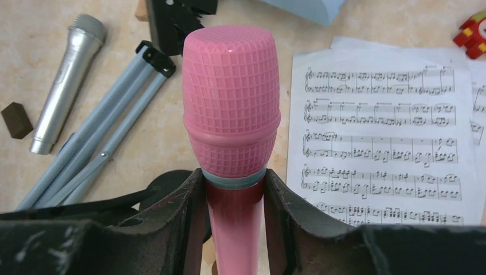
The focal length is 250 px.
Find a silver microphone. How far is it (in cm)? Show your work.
Position in the image: (86, 35)
Edge pixels: (46, 154), (92, 16)
Apparent span = √((92 - 46)² + (154 - 16)²) = 145 px
Real span ≈ 23.0 cm
Distance = focal length · real span / apparent span = 250 · 23.0 / 145 = 39.7 cm
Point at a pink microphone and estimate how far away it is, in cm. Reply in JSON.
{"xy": [230, 62], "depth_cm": 8.8}
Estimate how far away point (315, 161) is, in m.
0.31
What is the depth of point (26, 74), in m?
0.45
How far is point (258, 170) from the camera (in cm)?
12.0
